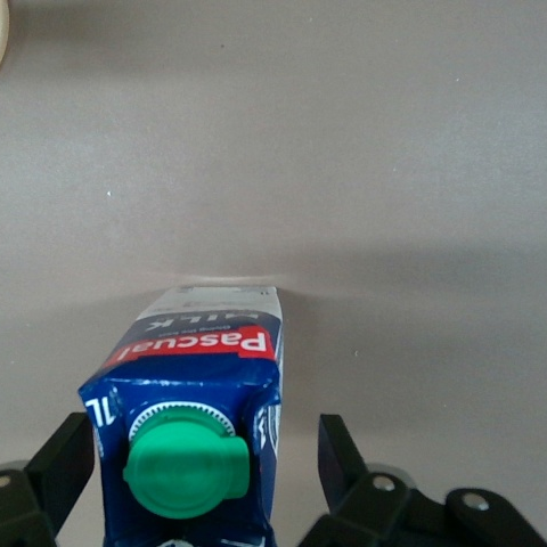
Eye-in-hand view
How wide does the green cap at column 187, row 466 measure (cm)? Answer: 3.4
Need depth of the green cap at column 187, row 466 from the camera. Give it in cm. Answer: 12.4
